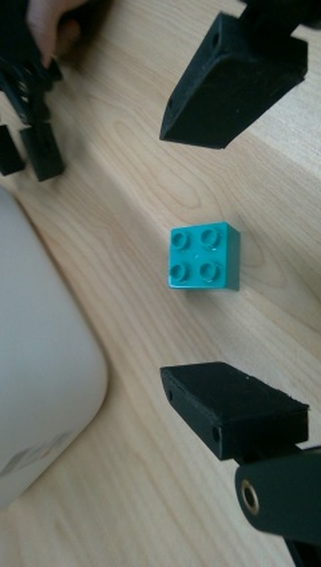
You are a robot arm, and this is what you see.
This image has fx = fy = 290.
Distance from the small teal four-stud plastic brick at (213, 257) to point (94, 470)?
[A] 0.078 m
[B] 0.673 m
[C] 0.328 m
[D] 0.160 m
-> [D] 0.160 m
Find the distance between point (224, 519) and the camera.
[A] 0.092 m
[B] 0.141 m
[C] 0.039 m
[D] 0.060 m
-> [B] 0.141 m
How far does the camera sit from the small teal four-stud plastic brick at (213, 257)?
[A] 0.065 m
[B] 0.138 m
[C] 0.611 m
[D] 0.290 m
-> [B] 0.138 m
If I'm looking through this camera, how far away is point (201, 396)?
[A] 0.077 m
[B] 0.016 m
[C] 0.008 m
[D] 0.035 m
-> [A] 0.077 m
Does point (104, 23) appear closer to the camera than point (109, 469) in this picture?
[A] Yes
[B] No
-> [B] No
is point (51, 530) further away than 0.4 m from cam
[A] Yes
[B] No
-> [B] No
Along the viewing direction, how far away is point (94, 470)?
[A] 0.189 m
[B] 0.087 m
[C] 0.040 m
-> [A] 0.189 m
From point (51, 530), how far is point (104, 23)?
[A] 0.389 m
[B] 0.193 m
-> [A] 0.389 m
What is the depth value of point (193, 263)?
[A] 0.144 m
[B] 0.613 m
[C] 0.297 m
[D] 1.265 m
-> [A] 0.144 m
